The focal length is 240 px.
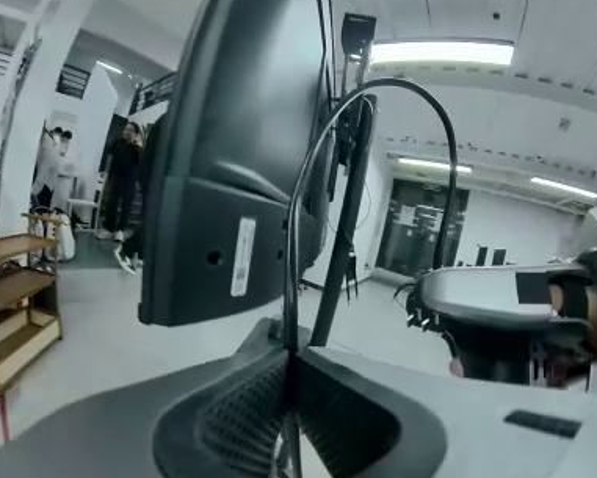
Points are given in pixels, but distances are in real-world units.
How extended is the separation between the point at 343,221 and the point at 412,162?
12.185ft

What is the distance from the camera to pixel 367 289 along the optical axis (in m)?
4.660

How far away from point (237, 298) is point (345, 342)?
2.347 metres

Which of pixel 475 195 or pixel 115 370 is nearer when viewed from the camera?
pixel 115 370

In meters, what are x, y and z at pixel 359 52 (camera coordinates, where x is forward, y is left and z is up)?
(0.786, -0.248, 0.742)

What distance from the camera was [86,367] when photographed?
3.263ft

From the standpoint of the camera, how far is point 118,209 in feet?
9.055

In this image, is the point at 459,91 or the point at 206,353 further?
the point at 459,91

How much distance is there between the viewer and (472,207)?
15.208 feet

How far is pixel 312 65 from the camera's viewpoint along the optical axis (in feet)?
1.108

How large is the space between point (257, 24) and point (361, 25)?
793mm

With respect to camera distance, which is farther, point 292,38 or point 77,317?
point 77,317

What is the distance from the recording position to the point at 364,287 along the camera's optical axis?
187.62 inches

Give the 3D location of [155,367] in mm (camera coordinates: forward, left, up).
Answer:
(1248, 895, -817)

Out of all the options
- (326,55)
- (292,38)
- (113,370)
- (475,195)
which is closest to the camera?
(292,38)

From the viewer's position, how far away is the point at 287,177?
31.0cm

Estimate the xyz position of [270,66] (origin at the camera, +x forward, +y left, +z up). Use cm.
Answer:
(19.8, 2.6, 16.7)

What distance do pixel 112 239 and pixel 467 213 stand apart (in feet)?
21.732

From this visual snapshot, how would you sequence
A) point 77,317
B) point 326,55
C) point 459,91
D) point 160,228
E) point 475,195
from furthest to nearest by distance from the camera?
point 475,195, point 459,91, point 77,317, point 326,55, point 160,228

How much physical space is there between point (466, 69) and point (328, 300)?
2600mm

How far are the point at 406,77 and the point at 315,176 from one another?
7.735 feet

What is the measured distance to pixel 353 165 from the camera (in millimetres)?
638

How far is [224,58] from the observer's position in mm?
144
